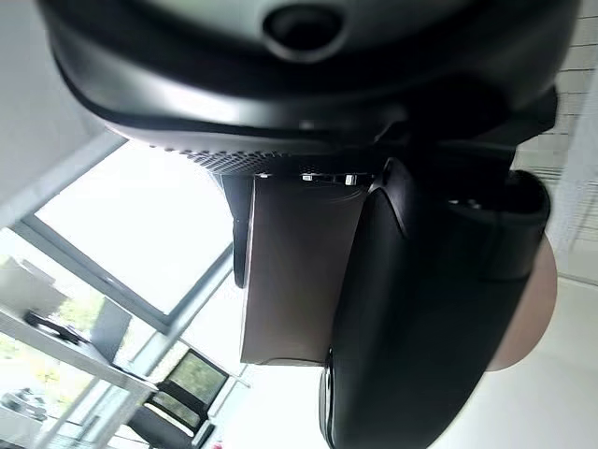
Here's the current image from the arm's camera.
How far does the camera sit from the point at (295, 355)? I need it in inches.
4.0 inches
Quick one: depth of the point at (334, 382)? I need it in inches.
3.5 inches
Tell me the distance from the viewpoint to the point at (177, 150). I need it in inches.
2.4 inches
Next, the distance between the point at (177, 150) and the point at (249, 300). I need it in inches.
2.1 inches
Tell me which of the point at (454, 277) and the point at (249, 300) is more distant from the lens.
the point at (249, 300)
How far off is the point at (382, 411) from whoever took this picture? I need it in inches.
3.0 inches
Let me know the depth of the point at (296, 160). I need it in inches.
3.1 inches
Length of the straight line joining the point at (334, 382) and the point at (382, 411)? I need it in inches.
0.7 inches
